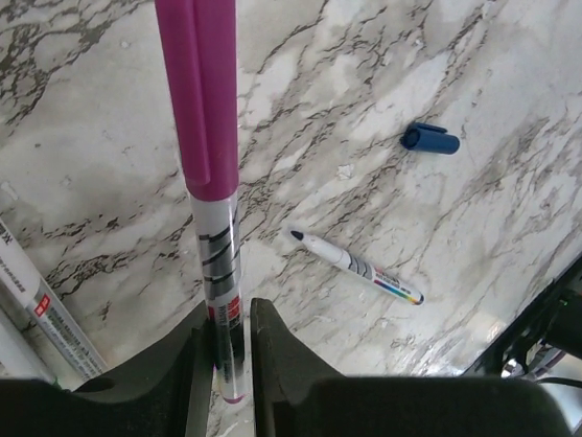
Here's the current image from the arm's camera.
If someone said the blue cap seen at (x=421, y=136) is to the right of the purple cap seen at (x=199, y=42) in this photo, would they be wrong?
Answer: No.
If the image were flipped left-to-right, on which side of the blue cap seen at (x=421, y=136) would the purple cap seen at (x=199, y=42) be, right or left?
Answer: Right.
